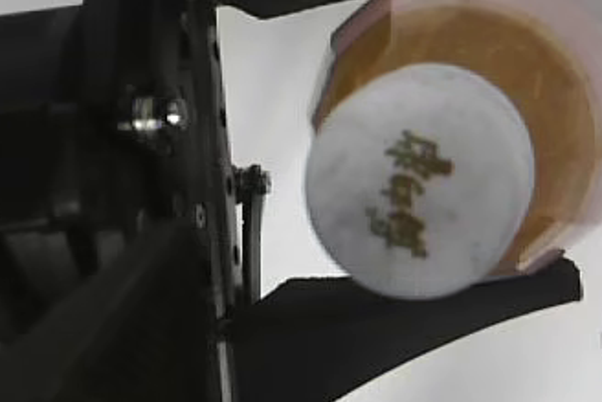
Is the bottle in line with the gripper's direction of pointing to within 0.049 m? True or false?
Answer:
True.
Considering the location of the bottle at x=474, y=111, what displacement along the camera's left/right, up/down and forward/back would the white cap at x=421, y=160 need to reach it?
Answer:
Right by 0.007 m; up by 0.006 m; forward by 0.001 m.
